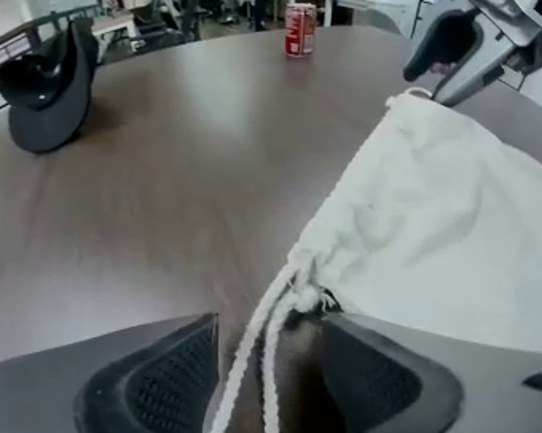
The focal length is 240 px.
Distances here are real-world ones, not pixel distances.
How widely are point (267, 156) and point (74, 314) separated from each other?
0.174m

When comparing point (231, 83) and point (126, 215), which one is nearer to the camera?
point (126, 215)

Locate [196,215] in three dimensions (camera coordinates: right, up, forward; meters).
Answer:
(-0.049, 0.000, 0.157)

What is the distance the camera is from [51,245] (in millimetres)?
141

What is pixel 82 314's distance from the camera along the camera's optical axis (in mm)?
114

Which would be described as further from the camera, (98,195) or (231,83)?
(231,83)

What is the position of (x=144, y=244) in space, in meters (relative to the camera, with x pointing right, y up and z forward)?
(-0.080, -0.019, 0.143)

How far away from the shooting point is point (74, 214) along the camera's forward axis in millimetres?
159

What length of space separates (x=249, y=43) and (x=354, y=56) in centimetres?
22.2

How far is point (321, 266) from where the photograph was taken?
128 mm

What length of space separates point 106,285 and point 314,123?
21.8 centimetres

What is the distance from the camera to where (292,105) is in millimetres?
248

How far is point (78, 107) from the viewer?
21.2 centimetres

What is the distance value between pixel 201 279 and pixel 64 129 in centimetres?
25.0

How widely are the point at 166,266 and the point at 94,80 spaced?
17.76 inches

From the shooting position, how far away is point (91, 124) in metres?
0.246

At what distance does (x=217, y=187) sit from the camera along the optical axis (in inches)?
6.80

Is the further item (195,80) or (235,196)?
(195,80)

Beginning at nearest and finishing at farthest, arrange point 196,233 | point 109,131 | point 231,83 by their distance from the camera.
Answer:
point 196,233
point 109,131
point 231,83

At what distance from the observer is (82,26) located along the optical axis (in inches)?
8.31

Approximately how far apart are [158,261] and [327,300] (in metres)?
0.099

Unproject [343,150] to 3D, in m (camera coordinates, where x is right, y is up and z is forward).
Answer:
(0.062, 0.056, 0.196)

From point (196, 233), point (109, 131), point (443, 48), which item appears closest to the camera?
point (196, 233)
